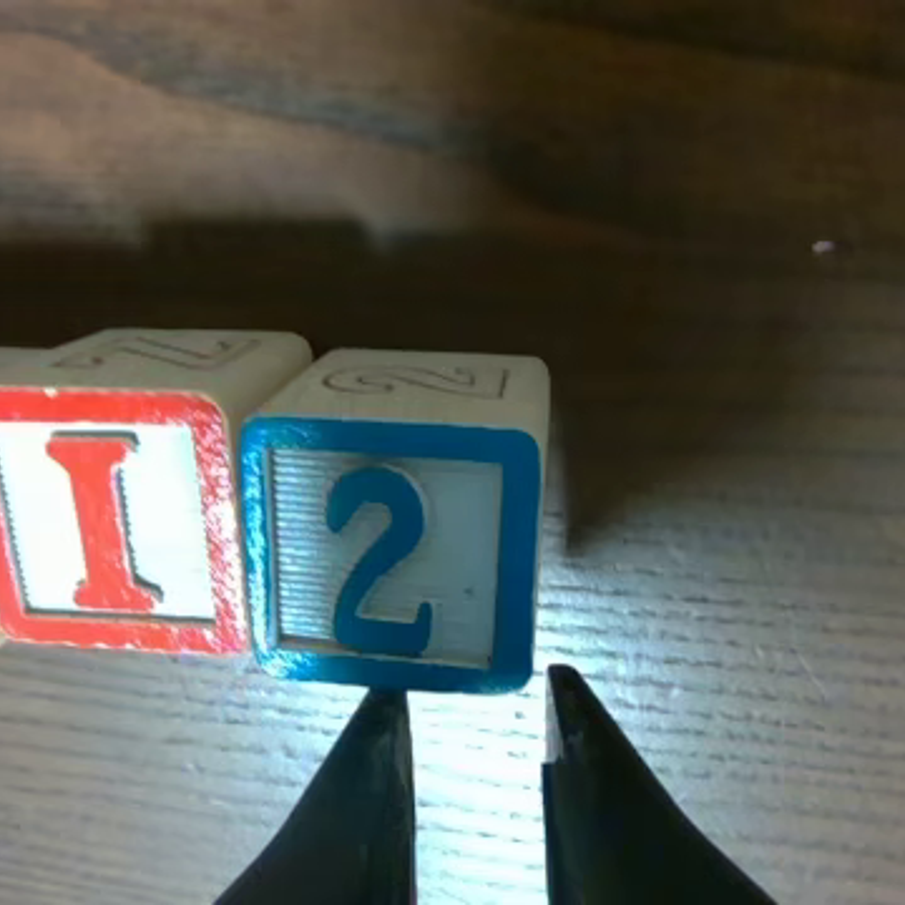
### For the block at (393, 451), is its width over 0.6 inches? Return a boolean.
true

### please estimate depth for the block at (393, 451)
7.7 centimeters

